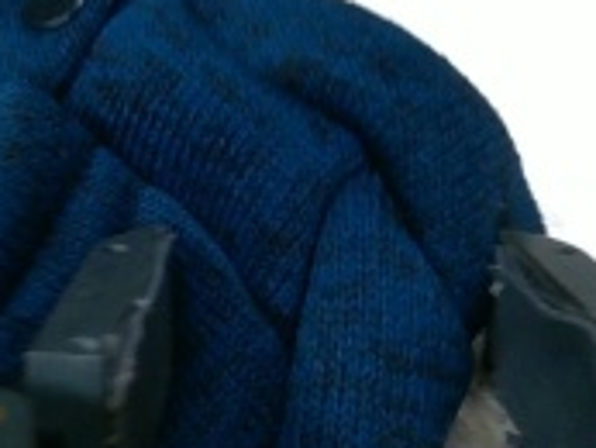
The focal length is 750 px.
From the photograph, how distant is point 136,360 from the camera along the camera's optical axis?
0.073 metres

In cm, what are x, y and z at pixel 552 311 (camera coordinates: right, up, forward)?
(2.6, -0.9, 7.9)

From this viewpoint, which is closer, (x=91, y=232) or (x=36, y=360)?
(x=36, y=360)

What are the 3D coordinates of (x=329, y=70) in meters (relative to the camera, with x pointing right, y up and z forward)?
(0.004, 0.020, 0.099)

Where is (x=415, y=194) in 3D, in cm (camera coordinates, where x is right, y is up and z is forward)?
(1.4, 0.4, 9.5)

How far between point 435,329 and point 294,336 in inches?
0.68

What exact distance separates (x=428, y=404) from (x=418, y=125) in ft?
0.115

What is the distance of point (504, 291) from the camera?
3.50 inches

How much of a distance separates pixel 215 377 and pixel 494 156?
0.148 feet

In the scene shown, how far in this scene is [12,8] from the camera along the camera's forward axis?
11.1cm

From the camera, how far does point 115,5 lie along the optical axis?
0.109 metres

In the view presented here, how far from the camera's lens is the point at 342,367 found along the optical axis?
0.085 m

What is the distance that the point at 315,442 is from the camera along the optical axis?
0.083m

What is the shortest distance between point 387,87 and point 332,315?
0.102 ft

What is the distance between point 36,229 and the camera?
0.313 ft

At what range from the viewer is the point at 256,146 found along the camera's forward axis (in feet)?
0.317

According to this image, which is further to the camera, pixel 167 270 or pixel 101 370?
pixel 167 270

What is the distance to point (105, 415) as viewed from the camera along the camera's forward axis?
2.69 inches

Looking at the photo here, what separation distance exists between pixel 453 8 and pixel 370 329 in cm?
7.5

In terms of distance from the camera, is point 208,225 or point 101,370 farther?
point 208,225

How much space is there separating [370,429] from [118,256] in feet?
0.116
